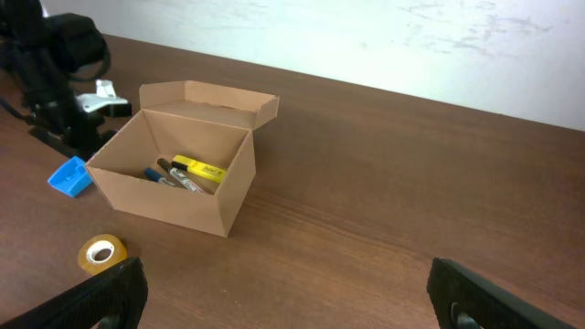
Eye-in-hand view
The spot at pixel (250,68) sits 77.0 centimeters from the camera.
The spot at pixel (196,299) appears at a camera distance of 37.9 centimeters.
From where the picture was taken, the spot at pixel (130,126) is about 46.0 centimeters away.
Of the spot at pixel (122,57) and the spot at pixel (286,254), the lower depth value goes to the spot at pixel (286,254).
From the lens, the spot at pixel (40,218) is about 45.4 centimeters away.
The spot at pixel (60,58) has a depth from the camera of 40.2 centimeters.
